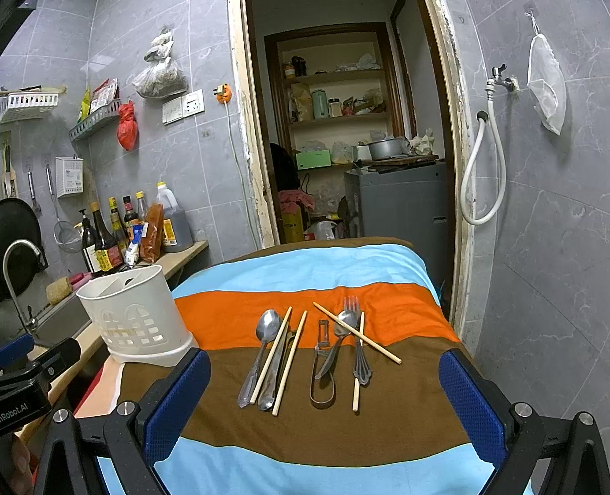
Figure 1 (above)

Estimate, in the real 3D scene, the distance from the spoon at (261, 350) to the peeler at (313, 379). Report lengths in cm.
Just about 9.2 centimetres.

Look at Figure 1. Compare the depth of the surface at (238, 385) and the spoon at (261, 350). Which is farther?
The spoon at (261, 350).

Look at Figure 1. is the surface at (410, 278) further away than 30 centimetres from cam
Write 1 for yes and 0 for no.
1

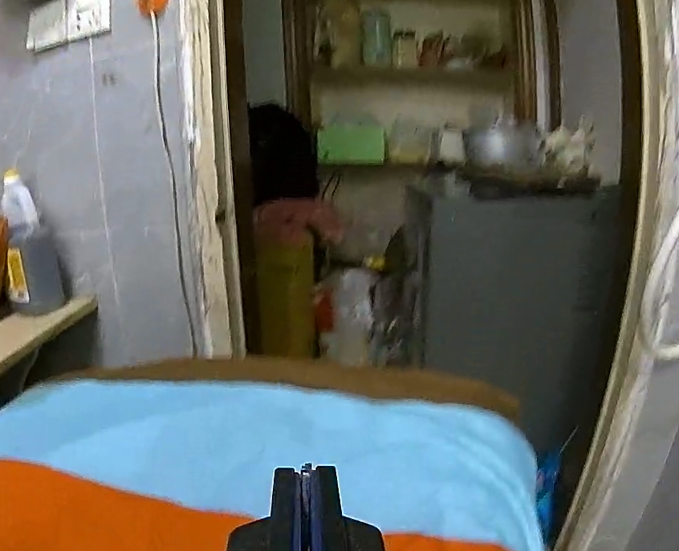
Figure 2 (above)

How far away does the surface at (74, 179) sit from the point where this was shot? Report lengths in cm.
74.9 centimetres, roughly.

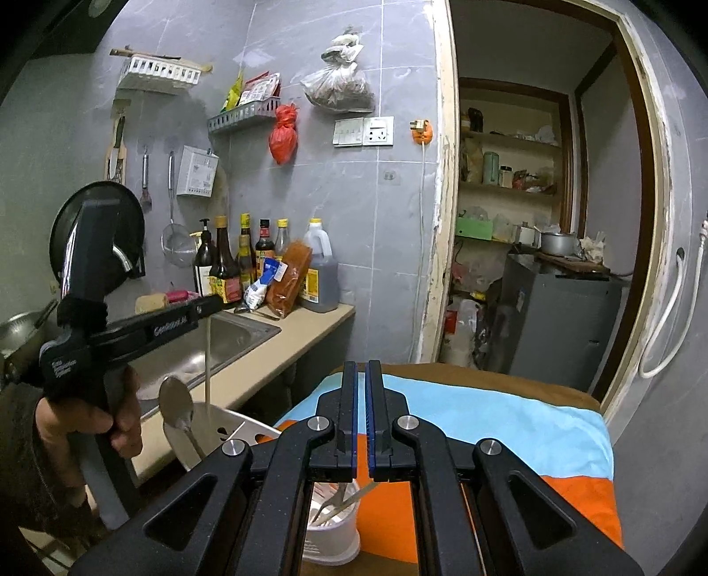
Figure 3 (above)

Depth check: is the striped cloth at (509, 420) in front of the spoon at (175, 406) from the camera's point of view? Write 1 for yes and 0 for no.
0

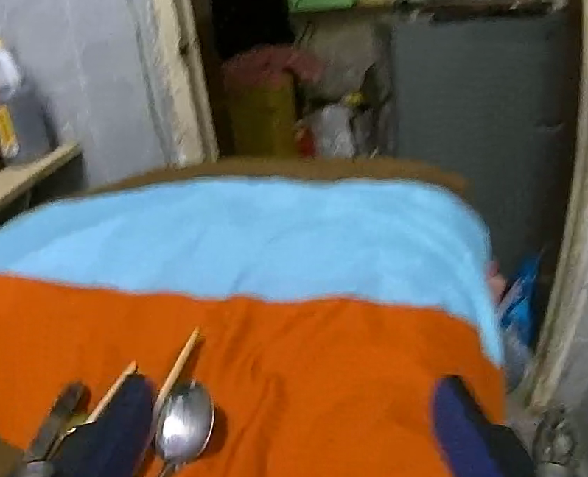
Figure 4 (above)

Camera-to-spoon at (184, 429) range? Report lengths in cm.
The spoon at (184, 429) sits about 20.4 centimetres away.

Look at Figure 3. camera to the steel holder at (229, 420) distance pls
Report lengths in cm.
Estimated at 21.5 centimetres.

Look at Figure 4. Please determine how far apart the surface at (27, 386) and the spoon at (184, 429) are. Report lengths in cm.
Around 12.7 centimetres.

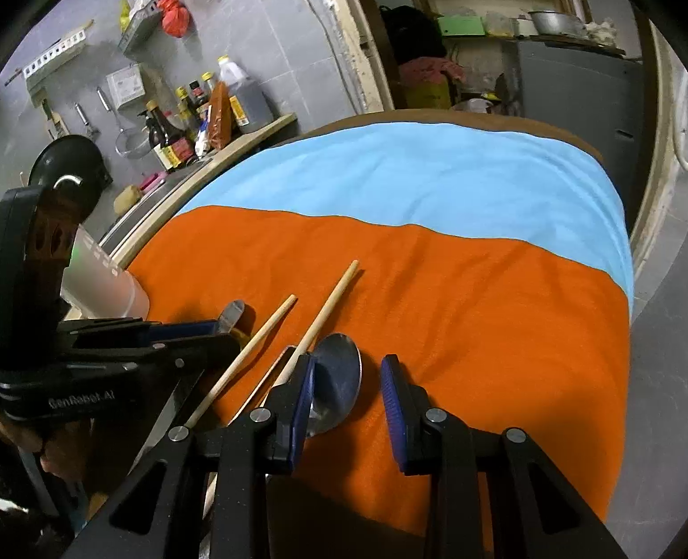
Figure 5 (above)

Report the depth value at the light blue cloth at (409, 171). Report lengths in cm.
Looks like 20.5 centimetres.

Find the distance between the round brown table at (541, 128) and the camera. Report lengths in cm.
It's roughly 19.7 centimetres from the lens.

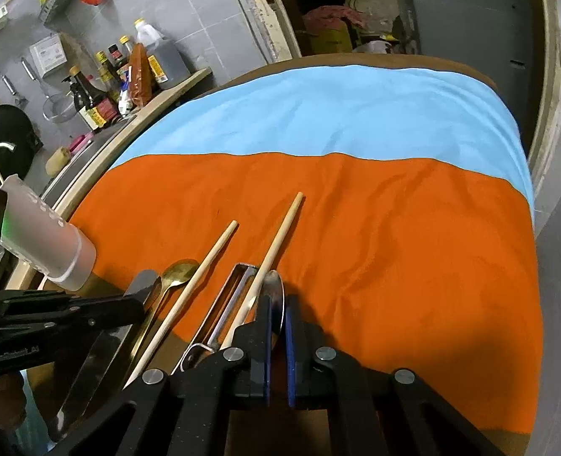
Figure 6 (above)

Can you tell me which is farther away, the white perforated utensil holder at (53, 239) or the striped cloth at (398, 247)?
The white perforated utensil holder.

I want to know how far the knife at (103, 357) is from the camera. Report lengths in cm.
I'd estimate 12.8 centimetres.

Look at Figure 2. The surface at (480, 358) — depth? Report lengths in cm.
About 115.0 centimetres.

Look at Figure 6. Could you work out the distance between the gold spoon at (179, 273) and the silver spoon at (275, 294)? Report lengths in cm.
My estimate is 7.6 centimetres.

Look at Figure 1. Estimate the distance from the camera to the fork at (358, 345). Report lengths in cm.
Estimated at 30.0 centimetres.

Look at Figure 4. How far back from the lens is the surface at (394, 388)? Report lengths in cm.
It's roughly 22.8 centimetres from the lens.

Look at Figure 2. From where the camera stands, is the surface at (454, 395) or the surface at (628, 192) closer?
That's the surface at (454, 395).

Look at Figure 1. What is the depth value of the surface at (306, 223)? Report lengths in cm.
It's roughly 197.7 centimetres from the lens.

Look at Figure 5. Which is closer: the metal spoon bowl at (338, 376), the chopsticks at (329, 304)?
The closer one is the metal spoon bowl.

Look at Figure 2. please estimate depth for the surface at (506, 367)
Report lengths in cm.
The depth is 115.5 centimetres.

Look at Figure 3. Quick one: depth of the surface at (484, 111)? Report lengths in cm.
Depth: 150.0 centimetres.

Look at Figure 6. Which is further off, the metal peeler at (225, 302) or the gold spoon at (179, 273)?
That would be the gold spoon.

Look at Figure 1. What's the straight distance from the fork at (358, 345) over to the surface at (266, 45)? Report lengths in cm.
Estimated: 231.9 centimetres.

